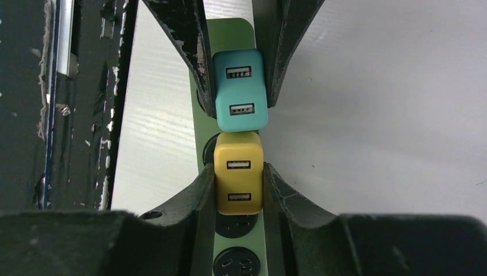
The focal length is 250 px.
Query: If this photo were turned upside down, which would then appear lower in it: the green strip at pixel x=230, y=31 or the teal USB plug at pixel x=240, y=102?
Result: the green strip
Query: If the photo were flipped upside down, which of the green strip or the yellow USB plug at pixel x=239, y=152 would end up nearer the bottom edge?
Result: the green strip
